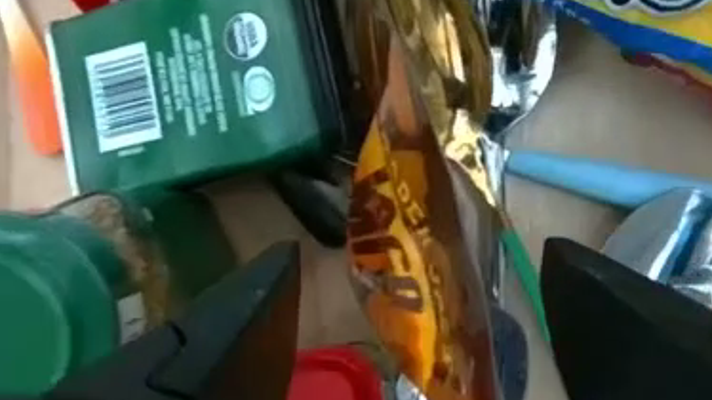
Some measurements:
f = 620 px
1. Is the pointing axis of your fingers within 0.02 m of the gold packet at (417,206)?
Yes
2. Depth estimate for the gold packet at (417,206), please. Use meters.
Roughly 0.153 m
